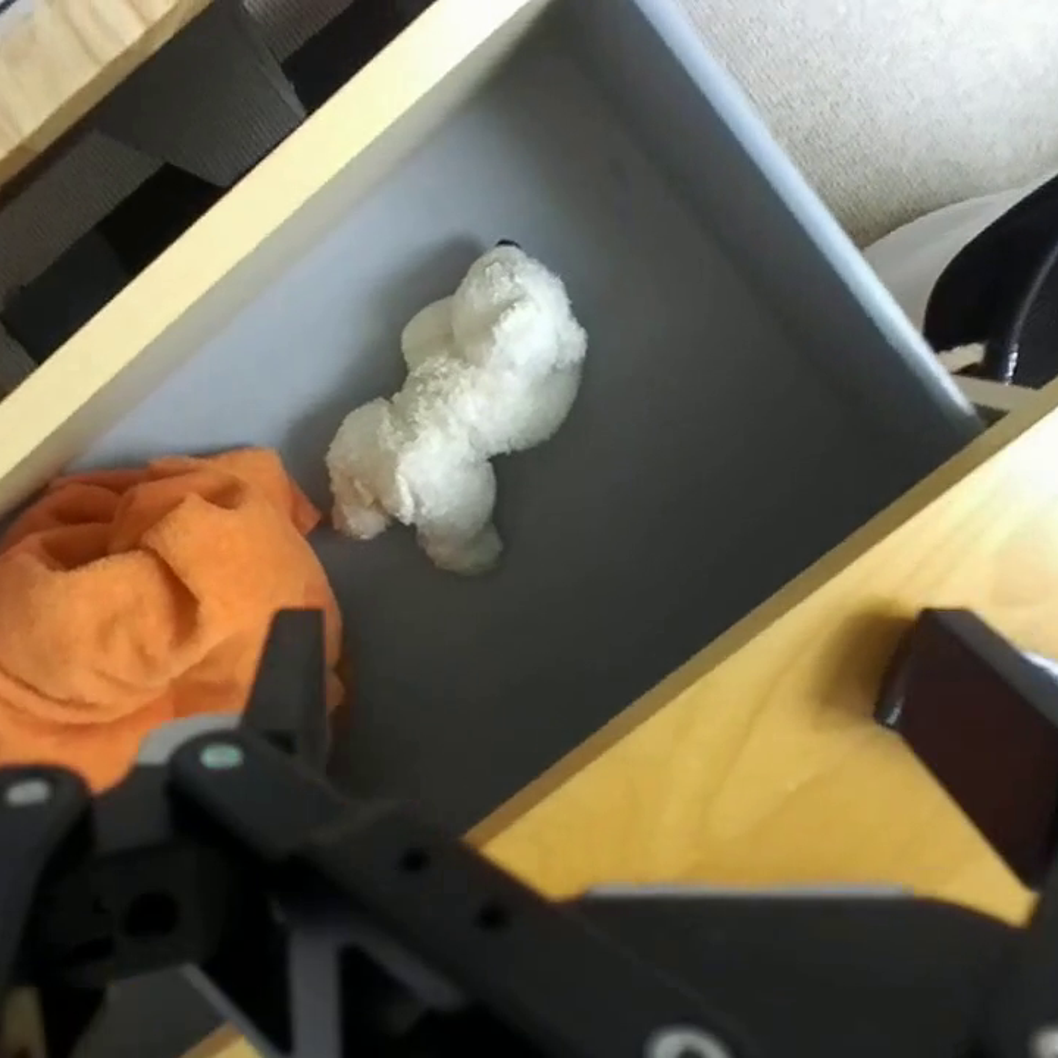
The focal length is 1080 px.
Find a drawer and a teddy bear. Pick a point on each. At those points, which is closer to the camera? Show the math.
Drawer: at (704, 425), depth ≈ 64.8 cm
Teddy bear: at (469, 397), depth ≈ 57.4 cm
Comparison: 57.4 < 64.8
Closer: teddy bear
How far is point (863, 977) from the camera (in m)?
0.086
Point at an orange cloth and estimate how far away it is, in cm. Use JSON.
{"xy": [119, 617], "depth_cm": 54.5}
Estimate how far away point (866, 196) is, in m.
1.139
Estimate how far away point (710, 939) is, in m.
0.091
